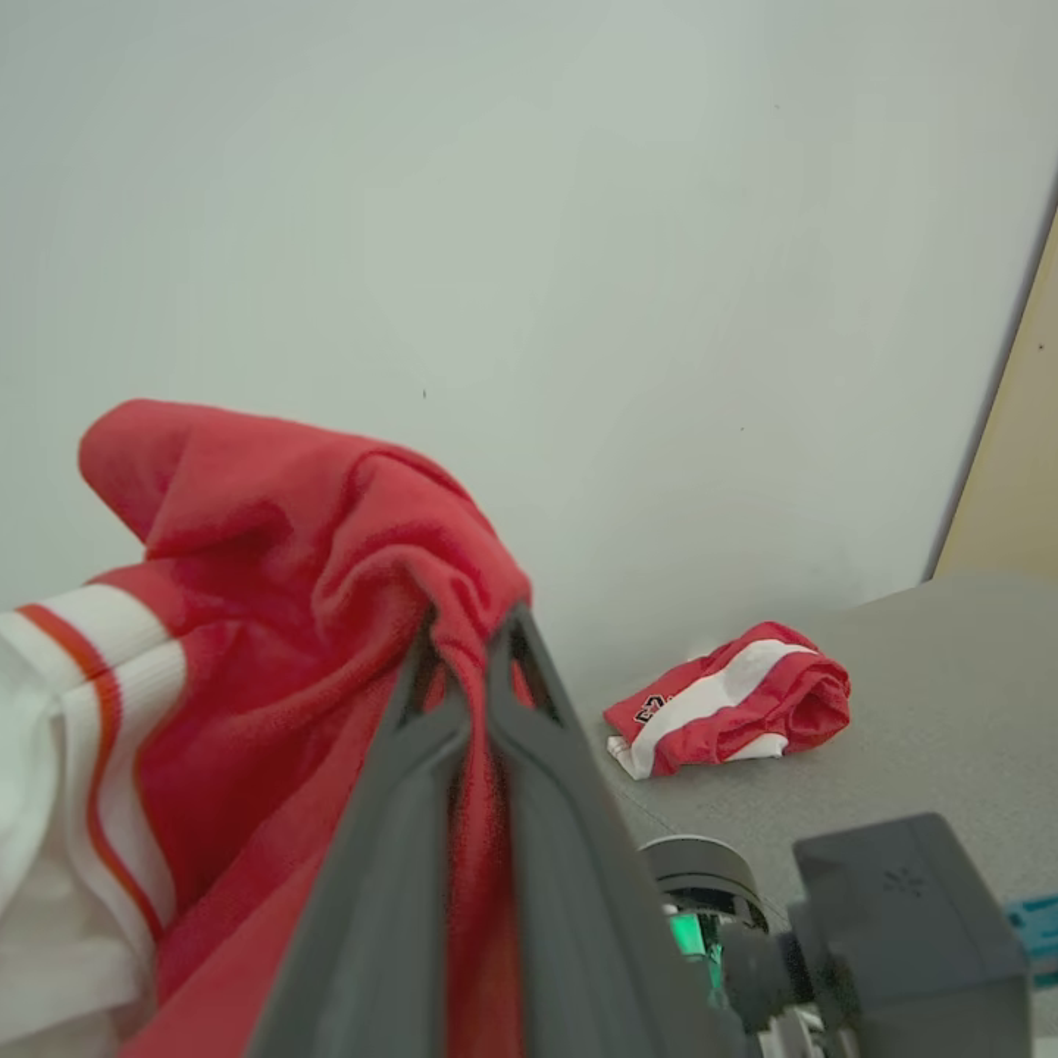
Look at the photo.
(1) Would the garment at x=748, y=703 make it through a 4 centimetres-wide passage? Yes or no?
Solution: No.
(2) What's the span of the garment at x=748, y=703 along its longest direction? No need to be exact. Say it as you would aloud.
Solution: Twenty centimetres.
